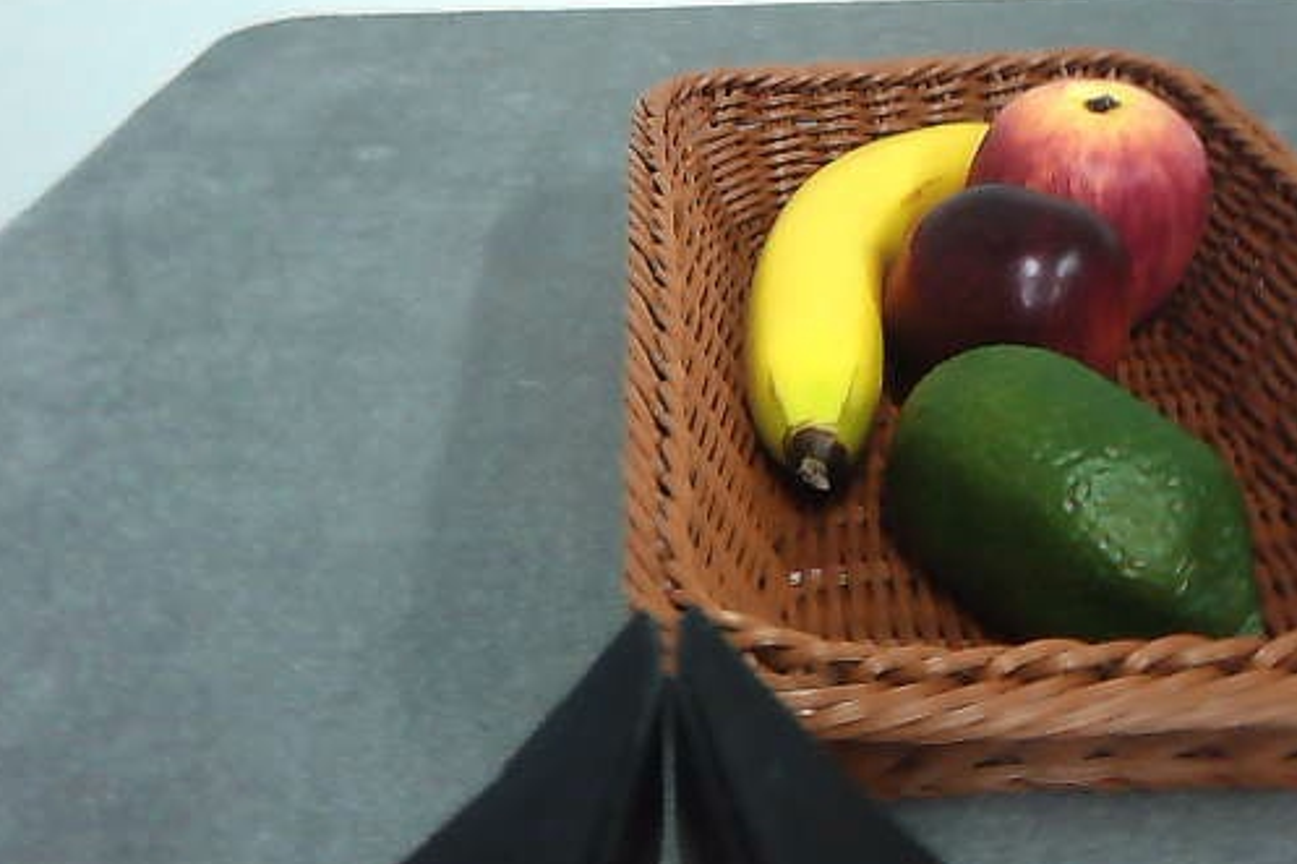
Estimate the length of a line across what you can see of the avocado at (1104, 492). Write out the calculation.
Real size ~ 7.5 cm
Edges: (883, 492), (1240, 492)
Apparent size = 1240 - 883 = 357 px
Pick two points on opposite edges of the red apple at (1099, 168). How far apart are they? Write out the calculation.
Real size ~ 6.7 cm
Edges: (1014, 100), (1196, 245)
Apparent size = sqrt((1196 - 1014)**2 + (245 - 100)**2) = 233 px
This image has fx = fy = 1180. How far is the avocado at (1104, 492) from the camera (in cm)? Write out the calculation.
Distance = focal length * real size / apparent size = 1180 * 7.5 / 357 = 24.8 cm
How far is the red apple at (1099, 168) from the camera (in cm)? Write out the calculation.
Distance = focal length * real size / apparent size = 1180 * 6.7 / 233 = 33.9 cm
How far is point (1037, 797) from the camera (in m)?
0.24
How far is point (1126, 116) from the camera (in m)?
0.34
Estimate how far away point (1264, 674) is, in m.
0.19
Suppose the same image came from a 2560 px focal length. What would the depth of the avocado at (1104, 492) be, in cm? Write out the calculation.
Distance = focal length * real size / apparent size = 2560 * 7.5 / 357 = 53.8 cm
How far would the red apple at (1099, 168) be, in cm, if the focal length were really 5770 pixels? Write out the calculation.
Distance = focal length * real size / apparent size = 5770 * 6.7 / 233 = 165.9 cm
